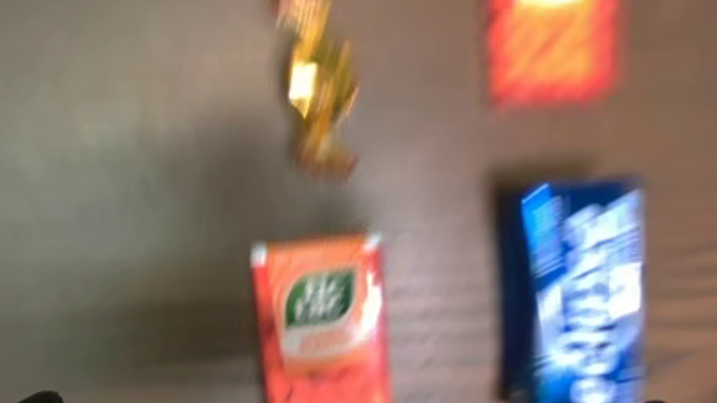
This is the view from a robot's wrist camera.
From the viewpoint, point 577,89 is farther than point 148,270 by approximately 0.029m.
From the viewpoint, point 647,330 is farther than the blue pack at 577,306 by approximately 0.030m.
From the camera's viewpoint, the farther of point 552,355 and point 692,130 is point 692,130.
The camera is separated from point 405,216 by 0.189m.
